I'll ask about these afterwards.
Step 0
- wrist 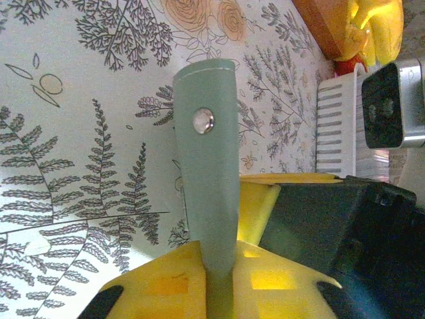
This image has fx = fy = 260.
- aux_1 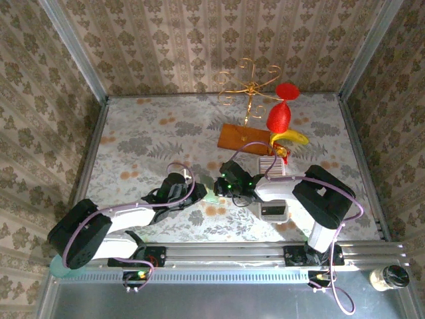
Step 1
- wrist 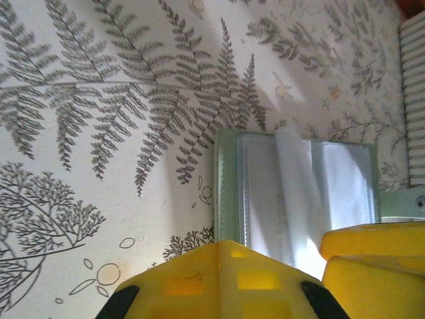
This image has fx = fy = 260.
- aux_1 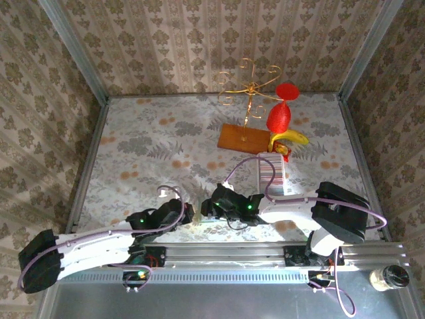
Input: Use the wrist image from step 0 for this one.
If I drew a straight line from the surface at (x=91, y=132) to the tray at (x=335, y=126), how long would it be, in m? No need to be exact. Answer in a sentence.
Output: As the crow flies, the surface at (x=91, y=132) to the tray at (x=335, y=126) is 0.24 meters.
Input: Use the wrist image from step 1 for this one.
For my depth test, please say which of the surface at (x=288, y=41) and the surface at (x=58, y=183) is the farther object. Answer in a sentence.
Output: Between the surface at (x=288, y=41) and the surface at (x=58, y=183), the object deeper in the scene is the surface at (x=288, y=41).
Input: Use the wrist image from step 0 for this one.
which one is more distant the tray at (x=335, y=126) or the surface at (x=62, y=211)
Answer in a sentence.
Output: Between the tray at (x=335, y=126) and the surface at (x=62, y=211), the object deeper in the scene is the tray at (x=335, y=126).
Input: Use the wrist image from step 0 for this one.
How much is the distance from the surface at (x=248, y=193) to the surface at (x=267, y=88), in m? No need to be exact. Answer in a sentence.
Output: The vector from the surface at (x=248, y=193) to the surface at (x=267, y=88) has a length of 0.12 meters.
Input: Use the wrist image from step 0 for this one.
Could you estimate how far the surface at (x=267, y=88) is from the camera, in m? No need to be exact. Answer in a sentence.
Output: Looking through the camera, the surface at (x=267, y=88) is about 0.21 meters away.
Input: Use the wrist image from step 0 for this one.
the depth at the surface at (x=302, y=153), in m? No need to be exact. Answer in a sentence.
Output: Measured from the camera, the surface at (x=302, y=153) is 0.26 meters away.
